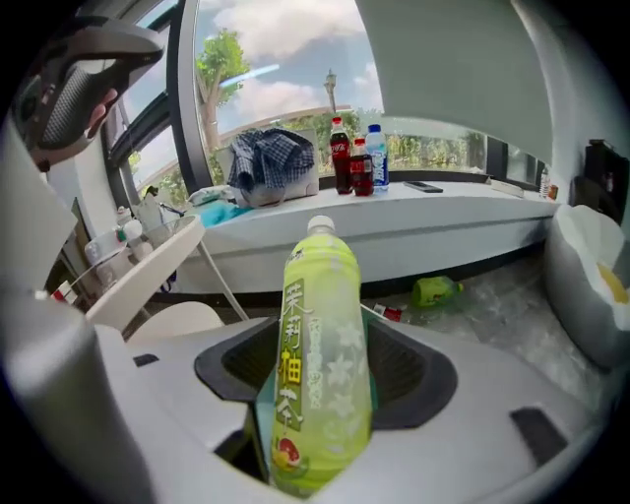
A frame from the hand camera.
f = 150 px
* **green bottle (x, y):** (433, 290)
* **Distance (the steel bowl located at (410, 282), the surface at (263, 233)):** Not in frame.
